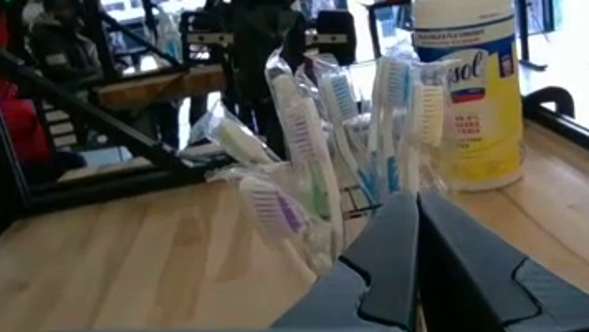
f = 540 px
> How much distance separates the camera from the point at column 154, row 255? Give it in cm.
58 centimeters
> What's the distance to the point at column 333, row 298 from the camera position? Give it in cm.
6 centimeters
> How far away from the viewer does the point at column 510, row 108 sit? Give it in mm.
528 millimeters
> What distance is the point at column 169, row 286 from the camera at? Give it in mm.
516 millimeters
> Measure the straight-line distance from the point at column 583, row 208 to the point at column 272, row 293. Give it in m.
0.30 meters
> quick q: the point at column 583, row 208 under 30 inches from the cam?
yes
